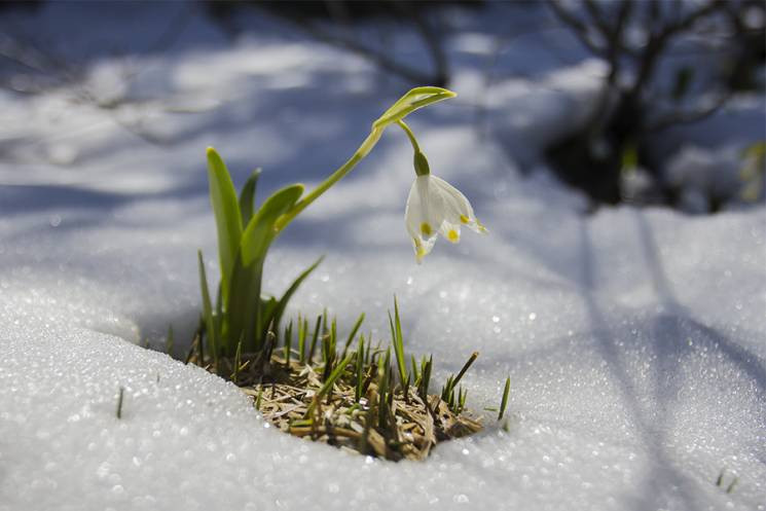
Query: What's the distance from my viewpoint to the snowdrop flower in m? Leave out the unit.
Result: 0.423
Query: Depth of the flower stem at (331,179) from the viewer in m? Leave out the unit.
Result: 0.438
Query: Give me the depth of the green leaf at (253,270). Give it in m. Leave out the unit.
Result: 0.461
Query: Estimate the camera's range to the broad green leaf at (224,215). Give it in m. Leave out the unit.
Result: 0.459
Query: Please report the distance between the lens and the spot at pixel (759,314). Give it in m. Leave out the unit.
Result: 0.535
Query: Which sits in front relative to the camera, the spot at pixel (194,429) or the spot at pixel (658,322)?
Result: spot at pixel (194,429)
